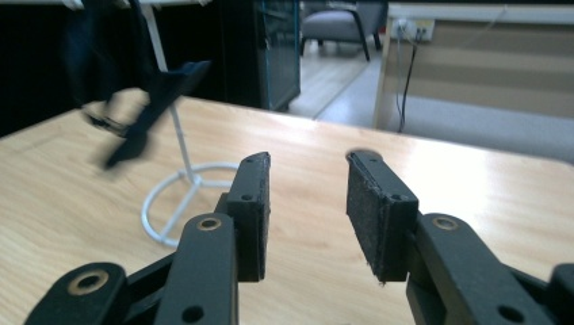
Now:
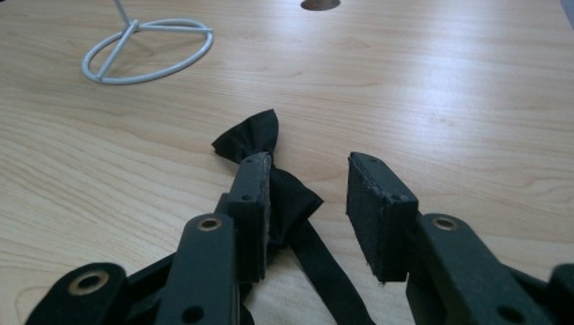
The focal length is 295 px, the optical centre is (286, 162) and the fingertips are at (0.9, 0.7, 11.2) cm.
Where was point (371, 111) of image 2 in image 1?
out of view
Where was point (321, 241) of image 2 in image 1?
out of view
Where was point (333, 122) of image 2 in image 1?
out of view
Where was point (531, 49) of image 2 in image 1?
out of view
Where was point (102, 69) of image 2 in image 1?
[165, 229]
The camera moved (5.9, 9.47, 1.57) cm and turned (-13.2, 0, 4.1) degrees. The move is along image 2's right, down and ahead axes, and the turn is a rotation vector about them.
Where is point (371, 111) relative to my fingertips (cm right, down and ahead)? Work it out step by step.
Match in image 1: out of view, so can't triangulate
Depth by eye ≈ 21.4 cm
Right of the camera = (x − centre x) × depth ÷ focal length = (371 − 286) × 21.4 ÷ 295 = 6.2 cm
Down from the camera = (y − centre y) × depth ÷ focal length = (111 − 162) × 21.4 ÷ 295 = -3.7 cm
Offset = (right, down, depth) − fingertips = (6.2, -3.7, 21.4) − (0.9, 0.7, 11.2) = (5.3, -4.4, 10.2) cm
Is that point where the fingertips would close? no
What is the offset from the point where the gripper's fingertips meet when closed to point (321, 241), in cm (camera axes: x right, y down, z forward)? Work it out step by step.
Match in image 1: out of view, so can't triangulate
Depth by eye ≈ 14.4 cm
Right of the camera = (x − centre x) × depth ÷ focal length = (321 − 286) × 14.4 ÷ 295 = 1.7 cm
Down from the camera = (y − centre y) × depth ÷ focal length = (241 − 162) × 14.4 ÷ 295 = 3.9 cm
Offset = (right, down, depth) − fingertips = (1.7, 3.9, 14.4) − (0.9, 0.7, 11.2) = (0.8, 3.2, 3.2) cm
Is that point where the fingertips would close? no
